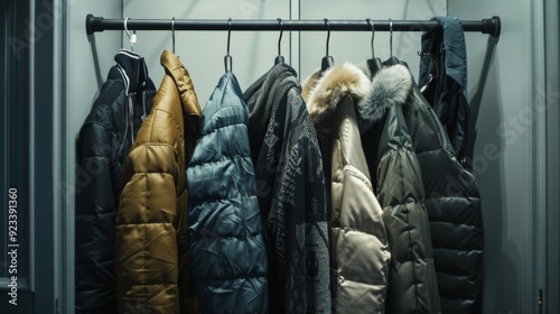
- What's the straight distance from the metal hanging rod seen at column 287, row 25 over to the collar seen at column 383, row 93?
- Measured in 3D, the distance from the metal hanging rod seen at column 287, row 25 to the collar seen at column 383, row 93 is 0.33 metres.
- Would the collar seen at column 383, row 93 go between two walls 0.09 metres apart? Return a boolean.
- false
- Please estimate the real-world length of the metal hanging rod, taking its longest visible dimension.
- The real-world length of the metal hanging rod comes to approximately 1.14 metres.
